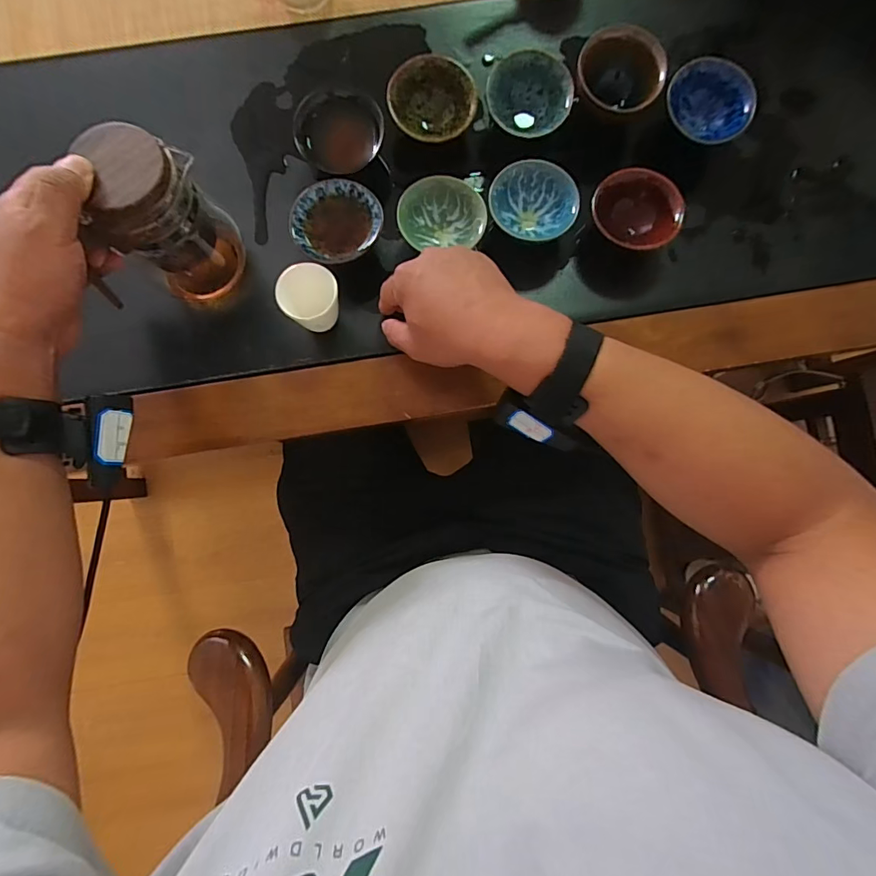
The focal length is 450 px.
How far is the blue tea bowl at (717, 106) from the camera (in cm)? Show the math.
Endpoints: (665, 99), (757, 99)
True size ≈ 9.3 cm
Size in the image = 757 - 665 = 92 px
Distance = focal length · true size / size in the image = 450 · 9.3 / 92 = 45.5 cm
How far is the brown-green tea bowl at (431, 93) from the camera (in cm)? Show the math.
Endpoints: (385, 98), (478, 98)
True size ≈ 9.3 cm
Size in the image = 478 - 385 = 93 px
Distance = focal length · true size / size in the image = 450 · 9.3 / 93 = 45.0 cm
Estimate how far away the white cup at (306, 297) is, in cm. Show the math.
Endpoints: (309, 262), (309, 331)
True size ≈ 6.5 cm
Size in the image = 331 - 262 = 69 px
Distance = focal length · true size / size in the image = 450 · 6.5 / 69 = 42.4 cm
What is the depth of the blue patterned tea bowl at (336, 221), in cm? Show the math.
Endpoints: (288, 221), (383, 221)
True size ≈ 9.3 cm
Size in the image = 383 - 288 = 95 px
Distance = focal length · true size / size in the image = 450 · 9.3 / 95 = 44.1 cm
